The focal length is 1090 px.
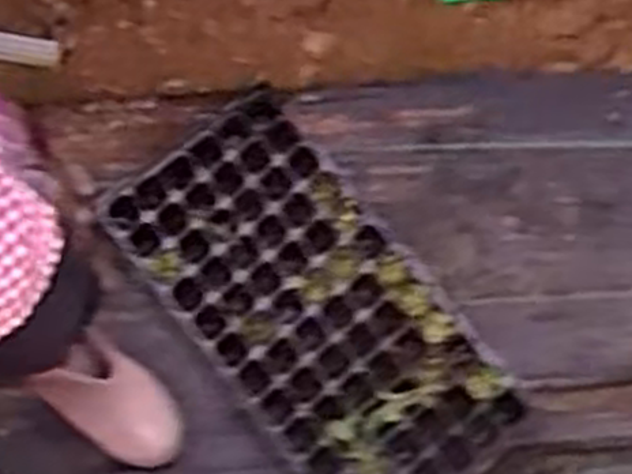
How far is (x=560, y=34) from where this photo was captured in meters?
1.434

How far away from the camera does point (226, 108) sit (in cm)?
133.5

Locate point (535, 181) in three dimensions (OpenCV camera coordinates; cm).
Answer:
(27.4, -6.9, 138.8)

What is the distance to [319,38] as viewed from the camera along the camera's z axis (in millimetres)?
1401

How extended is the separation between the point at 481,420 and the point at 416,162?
32.8 centimetres

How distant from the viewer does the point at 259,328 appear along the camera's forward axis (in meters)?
1.262

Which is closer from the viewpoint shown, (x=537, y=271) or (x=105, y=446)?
(x=105, y=446)

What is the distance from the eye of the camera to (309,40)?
1399 millimetres

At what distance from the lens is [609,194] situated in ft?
4.617

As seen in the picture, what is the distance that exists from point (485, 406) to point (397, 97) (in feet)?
1.302

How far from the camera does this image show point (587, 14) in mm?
1454

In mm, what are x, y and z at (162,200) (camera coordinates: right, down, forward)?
(-181, -43, 1273)

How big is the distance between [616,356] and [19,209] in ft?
2.815

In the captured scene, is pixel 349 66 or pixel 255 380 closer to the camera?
pixel 255 380

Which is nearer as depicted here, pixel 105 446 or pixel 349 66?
pixel 105 446

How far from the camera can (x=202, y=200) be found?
4.198 ft

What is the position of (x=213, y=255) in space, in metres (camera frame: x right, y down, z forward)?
(-0.120, 0.021, 1.266)

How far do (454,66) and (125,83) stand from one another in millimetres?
416

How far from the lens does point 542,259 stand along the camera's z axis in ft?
4.488

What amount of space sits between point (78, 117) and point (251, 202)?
0.242 meters

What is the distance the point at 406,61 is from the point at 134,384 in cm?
53.3
